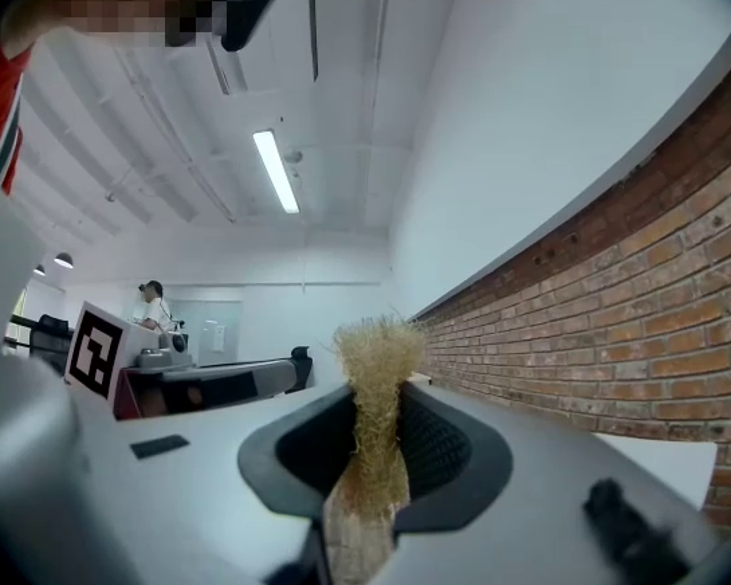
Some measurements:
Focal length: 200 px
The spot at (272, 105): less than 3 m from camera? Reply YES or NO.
YES.
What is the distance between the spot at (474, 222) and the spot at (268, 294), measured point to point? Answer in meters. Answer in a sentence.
The actual distance between the spot at (474, 222) and the spot at (268, 294) is close to 3.08 m.
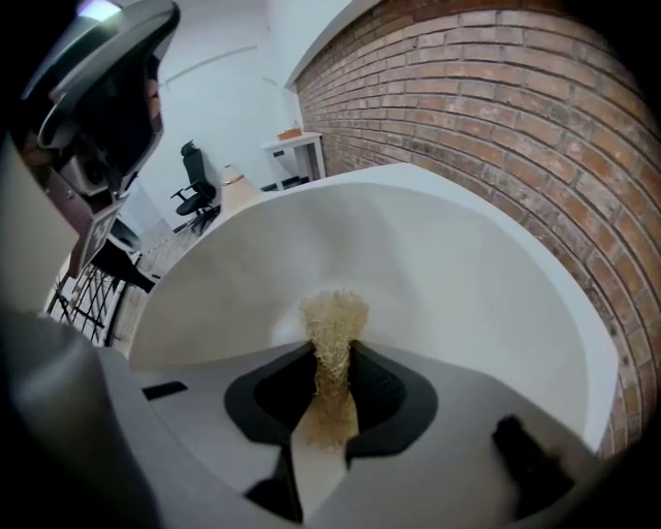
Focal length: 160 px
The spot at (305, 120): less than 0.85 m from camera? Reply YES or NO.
NO.
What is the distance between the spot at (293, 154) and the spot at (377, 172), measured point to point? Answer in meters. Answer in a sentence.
The actual distance between the spot at (293, 154) and the spot at (377, 172) is close to 2.28 m.
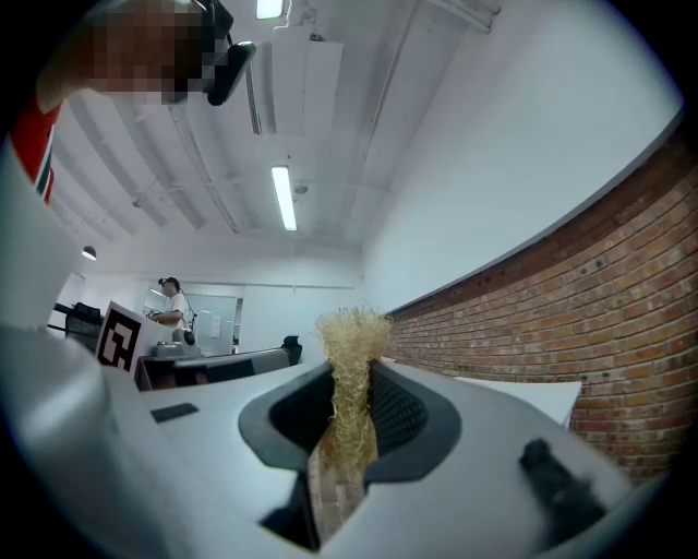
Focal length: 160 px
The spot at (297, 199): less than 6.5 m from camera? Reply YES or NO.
YES.
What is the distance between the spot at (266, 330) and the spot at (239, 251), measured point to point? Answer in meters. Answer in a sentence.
The actual distance between the spot at (266, 330) and the spot at (239, 251) is close to 1.88 m.
